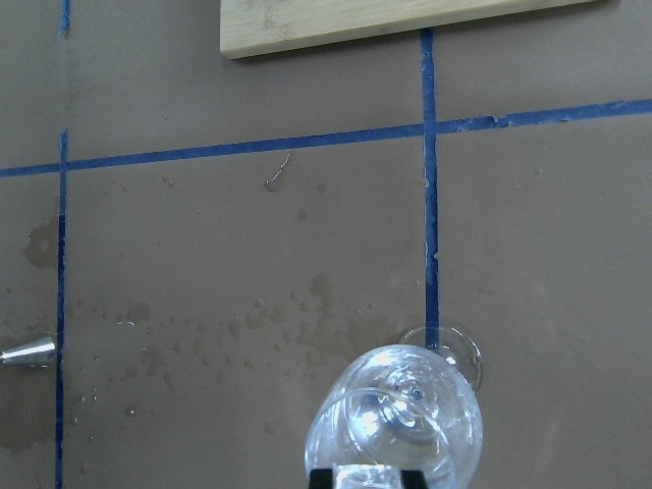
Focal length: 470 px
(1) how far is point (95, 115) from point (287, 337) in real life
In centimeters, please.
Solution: 32.2 centimeters
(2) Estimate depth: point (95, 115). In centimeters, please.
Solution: 50.8 centimeters
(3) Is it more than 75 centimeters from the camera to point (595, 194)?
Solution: no
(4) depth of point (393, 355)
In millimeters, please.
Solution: 242 millimeters
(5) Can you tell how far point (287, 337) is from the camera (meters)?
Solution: 0.419 meters
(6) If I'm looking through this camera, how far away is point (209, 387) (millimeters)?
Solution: 445 millimeters
